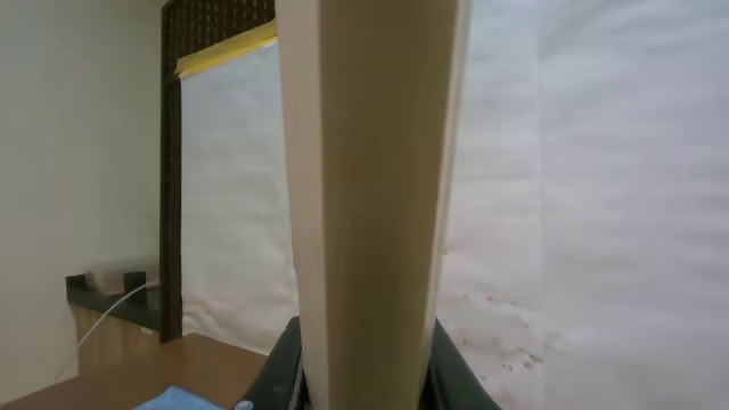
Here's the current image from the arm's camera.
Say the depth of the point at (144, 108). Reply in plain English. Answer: Its depth is about 61.6 in.
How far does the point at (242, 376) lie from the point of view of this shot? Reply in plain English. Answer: Looks like 28.1 in.
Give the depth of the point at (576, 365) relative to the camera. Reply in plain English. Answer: Close to 19.2 in.
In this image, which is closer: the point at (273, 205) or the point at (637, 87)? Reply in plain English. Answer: The point at (637, 87) is nearer.
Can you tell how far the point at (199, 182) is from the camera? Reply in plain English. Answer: That's 36.5 in.
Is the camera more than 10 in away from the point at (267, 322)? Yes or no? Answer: yes
